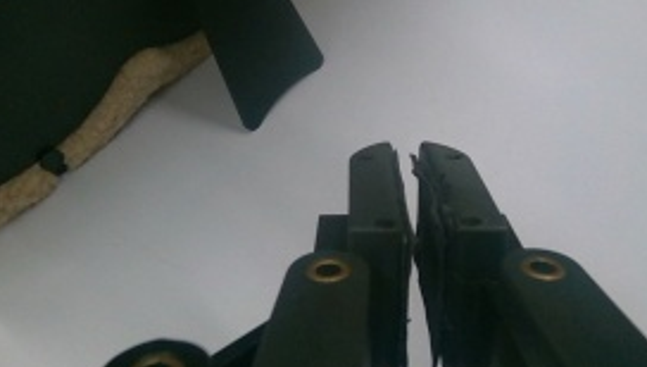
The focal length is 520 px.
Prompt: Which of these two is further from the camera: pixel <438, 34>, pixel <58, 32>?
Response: pixel <438, 34>

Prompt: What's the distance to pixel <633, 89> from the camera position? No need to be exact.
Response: 232 mm

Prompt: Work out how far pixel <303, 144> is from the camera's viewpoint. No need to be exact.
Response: 224 mm

